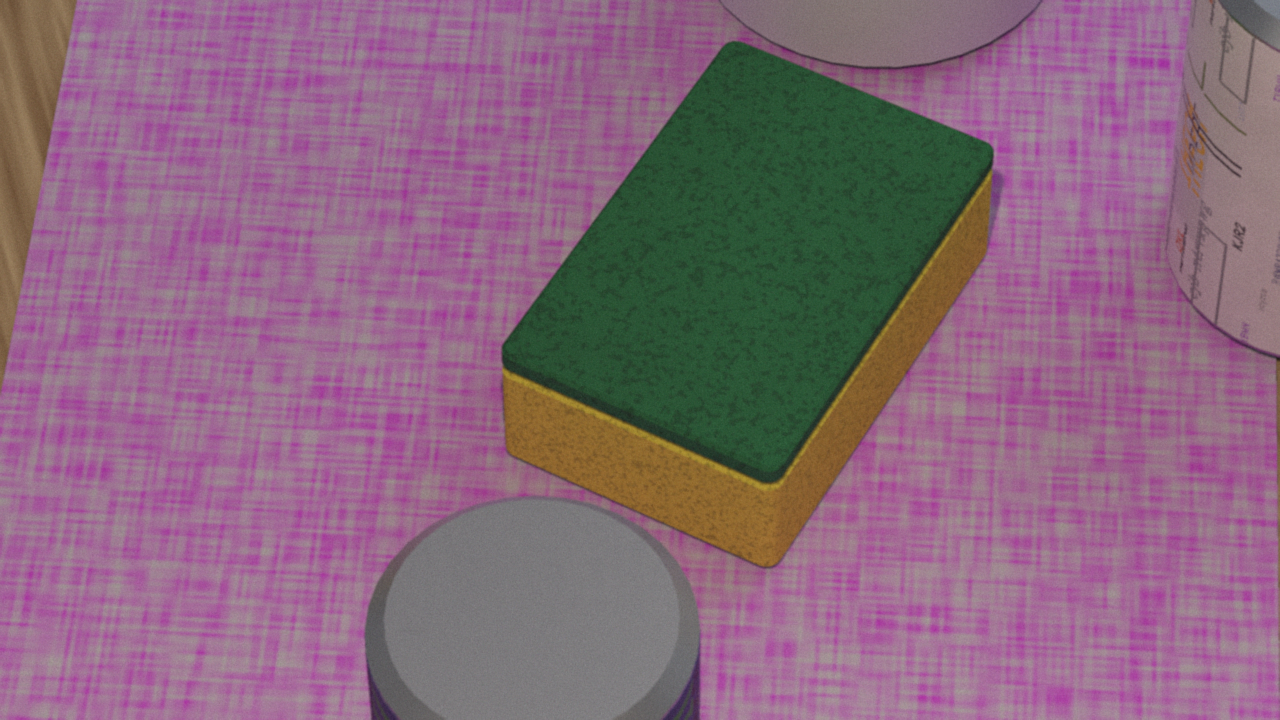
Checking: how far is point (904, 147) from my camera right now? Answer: 115.7 cm
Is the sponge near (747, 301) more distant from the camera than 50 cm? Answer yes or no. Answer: Yes
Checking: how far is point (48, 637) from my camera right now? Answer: 111.8 cm
